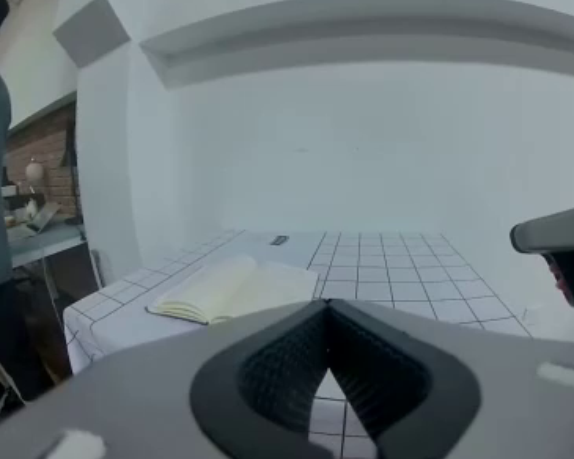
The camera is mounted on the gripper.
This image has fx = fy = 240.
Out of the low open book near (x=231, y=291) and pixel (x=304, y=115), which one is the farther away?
pixel (x=304, y=115)
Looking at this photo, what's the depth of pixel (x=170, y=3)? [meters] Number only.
0.598
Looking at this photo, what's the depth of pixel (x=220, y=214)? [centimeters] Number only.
92.4
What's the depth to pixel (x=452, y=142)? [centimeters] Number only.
60.1
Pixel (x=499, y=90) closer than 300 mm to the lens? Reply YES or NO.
NO
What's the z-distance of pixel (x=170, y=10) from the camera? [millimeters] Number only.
605
